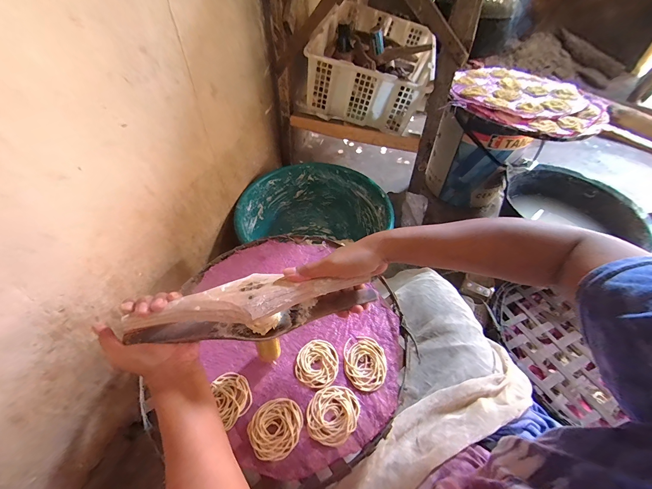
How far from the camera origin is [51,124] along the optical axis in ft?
1.197

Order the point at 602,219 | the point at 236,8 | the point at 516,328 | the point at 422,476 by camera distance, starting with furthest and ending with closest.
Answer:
the point at 602,219 > the point at 516,328 > the point at 236,8 > the point at 422,476

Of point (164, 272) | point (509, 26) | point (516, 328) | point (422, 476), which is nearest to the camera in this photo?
point (422, 476)

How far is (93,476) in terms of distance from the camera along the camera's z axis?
21.20 inches

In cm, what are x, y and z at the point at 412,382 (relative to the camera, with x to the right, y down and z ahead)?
(15.6, 25.0, 53.4)

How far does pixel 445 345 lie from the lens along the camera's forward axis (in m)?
0.555

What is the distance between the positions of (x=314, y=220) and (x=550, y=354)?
76.6cm

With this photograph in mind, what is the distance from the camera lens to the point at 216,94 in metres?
0.675

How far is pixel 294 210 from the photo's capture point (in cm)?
105.3

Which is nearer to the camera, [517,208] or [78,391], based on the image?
[78,391]

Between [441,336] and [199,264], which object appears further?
[199,264]

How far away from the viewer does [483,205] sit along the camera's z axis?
3.626 ft

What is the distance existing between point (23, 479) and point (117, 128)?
0.525 m

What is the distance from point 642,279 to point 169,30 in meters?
0.733

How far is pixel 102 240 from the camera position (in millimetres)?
463

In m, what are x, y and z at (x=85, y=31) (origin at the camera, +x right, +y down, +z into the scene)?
(-0.314, -0.277, 0.384)

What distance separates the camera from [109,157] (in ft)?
1.474

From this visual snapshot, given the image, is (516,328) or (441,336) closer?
(441,336)

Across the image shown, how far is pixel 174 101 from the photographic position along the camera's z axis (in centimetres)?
55.9

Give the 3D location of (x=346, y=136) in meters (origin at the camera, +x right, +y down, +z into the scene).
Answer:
(0.068, -0.363, 0.991)

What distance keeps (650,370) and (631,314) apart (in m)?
0.043

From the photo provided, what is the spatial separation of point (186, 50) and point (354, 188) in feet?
1.912

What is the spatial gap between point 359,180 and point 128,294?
0.693 metres
